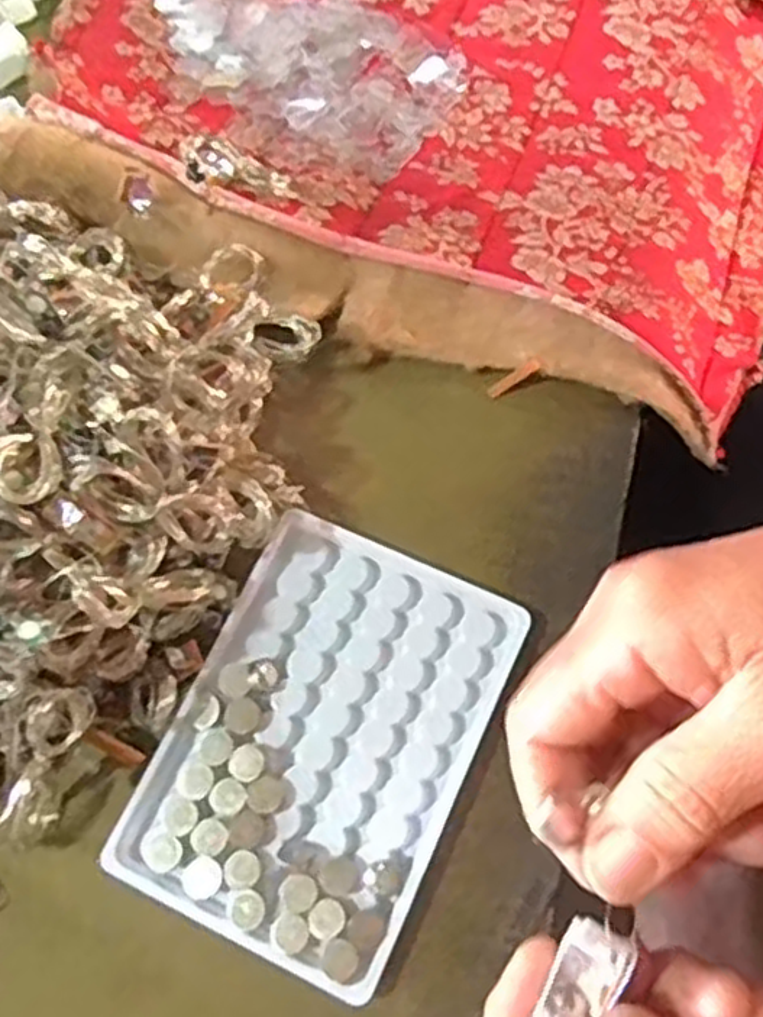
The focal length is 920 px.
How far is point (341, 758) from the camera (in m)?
0.294
